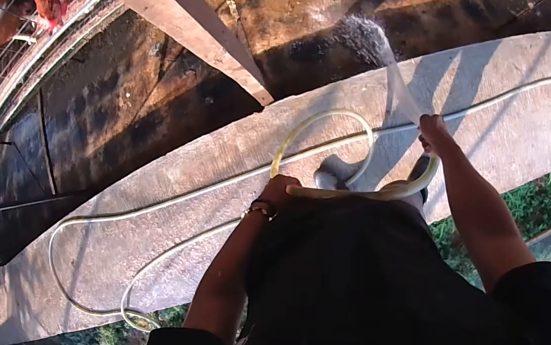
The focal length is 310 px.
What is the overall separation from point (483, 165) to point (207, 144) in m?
1.337

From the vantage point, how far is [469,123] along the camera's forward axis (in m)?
1.217

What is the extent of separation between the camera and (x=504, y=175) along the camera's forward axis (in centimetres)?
121.9

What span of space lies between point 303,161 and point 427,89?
0.656 metres

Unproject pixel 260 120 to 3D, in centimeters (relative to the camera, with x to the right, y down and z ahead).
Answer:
(-6.9, -22.8, 135.7)

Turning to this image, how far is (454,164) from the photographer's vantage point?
0.439 meters

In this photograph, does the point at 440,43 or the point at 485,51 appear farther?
the point at 440,43

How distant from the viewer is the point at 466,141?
125.1cm

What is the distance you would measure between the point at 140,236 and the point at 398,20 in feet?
6.430

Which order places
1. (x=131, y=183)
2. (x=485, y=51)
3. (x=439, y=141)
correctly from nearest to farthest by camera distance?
(x=439, y=141), (x=485, y=51), (x=131, y=183)

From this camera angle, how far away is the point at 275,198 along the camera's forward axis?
1.987 feet

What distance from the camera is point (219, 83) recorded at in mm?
1872

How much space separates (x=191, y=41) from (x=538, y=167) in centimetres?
161.8

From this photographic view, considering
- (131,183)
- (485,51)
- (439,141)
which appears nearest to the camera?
(439,141)

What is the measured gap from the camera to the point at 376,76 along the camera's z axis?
4.126 feet

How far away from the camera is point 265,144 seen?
4.532 ft

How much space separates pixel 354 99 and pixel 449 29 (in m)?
0.950

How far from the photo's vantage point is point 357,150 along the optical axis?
1.291 metres

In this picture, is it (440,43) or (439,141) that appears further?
(440,43)

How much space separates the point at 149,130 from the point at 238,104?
0.628m

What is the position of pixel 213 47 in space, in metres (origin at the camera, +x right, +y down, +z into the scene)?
(-0.150, -0.279, 0.647)

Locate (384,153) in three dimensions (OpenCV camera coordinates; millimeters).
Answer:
(474, -89, 1295)
